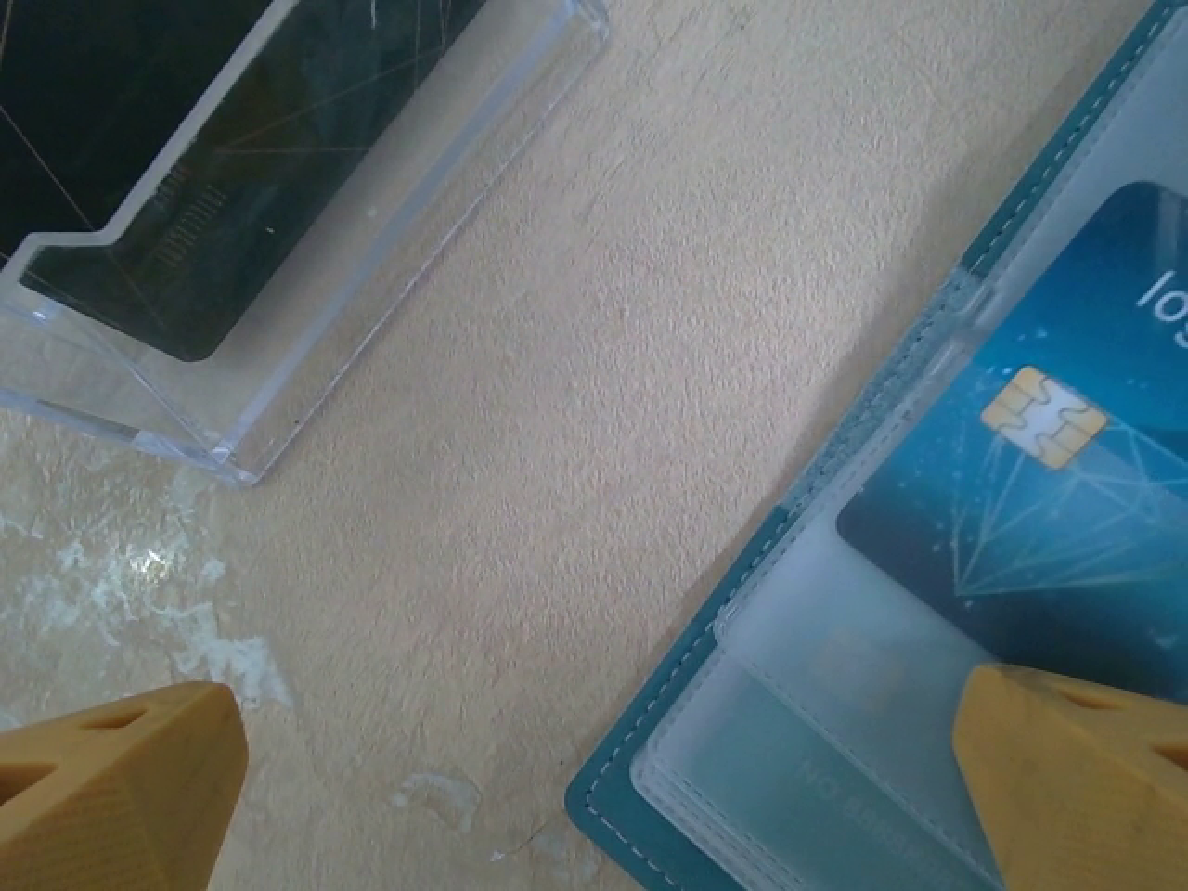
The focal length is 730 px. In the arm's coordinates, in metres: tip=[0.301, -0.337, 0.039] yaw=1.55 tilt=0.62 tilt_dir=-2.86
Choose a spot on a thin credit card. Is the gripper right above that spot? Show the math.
Thin credit card: at (1029, 509)
Where the gripper would land: (620, 675)
Error right in the picture ≈ 0.055 m
Error up in the picture ≈ 0.025 m
Picture right, in the arm's axes = (cos(yaw), sin(yaw)) = (cos(1.55), sin(1.55)) = (0.021, 1.000)
Picture up, in the arm's axes = (-sin(yaw), cos(yaw)) = (-1.000, 0.021)
Move = error right · picture right + error up · picture up = 0.055 · (0.021, 1.000) + 0.025 · (-1.000, 0.021) = (-0.024, 0.056) m
New position = tip + move = (0.301, -0.337) + (-0.024, 0.056) = (0.277, -0.281) m
Length of the move = √((-0.024)² + 0.056²) = 0.061 m
Lined up (within 0.02 m)? 0.061 ≥ 0.02, so no
